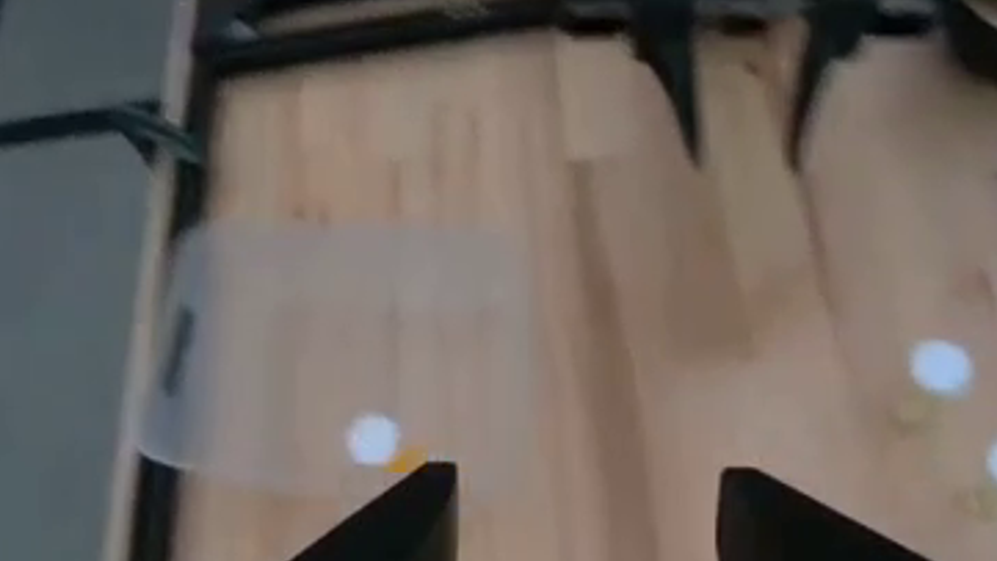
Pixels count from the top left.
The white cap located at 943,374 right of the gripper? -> yes
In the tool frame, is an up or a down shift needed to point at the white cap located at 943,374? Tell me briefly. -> You'd move down.
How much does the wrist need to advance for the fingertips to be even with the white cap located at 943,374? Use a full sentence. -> The forward distance from the fingertips along the approach axis to the white cap located at 943,374 is 30.7 cm.
